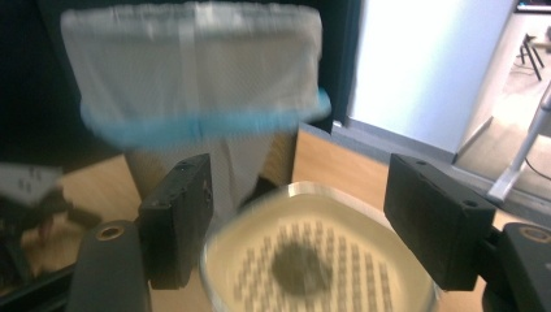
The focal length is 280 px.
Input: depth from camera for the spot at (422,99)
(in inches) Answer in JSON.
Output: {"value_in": 65.9}
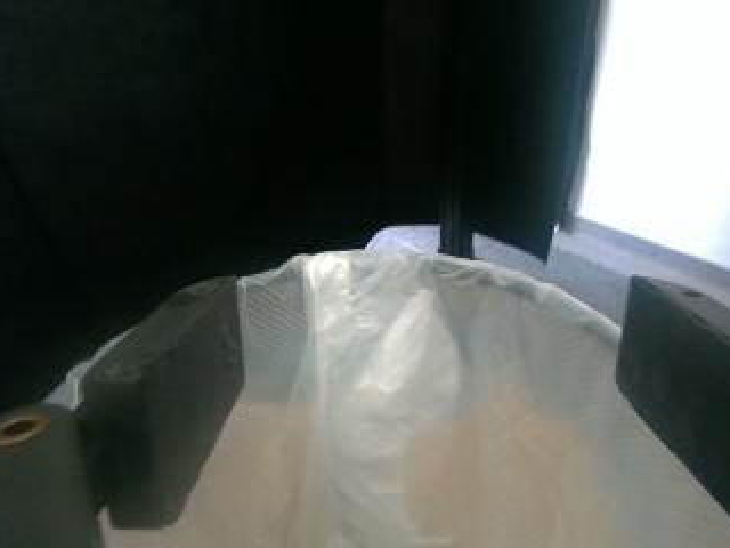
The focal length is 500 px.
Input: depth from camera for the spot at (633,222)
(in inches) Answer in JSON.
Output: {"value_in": 66.6}
